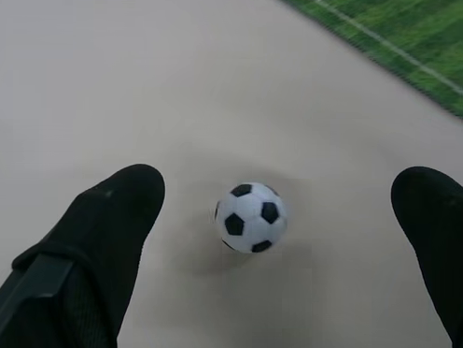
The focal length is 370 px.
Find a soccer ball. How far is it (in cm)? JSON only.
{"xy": [249, 217], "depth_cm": 10.4}
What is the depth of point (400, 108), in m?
0.159
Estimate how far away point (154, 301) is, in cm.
10.5
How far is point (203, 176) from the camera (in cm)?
13.3
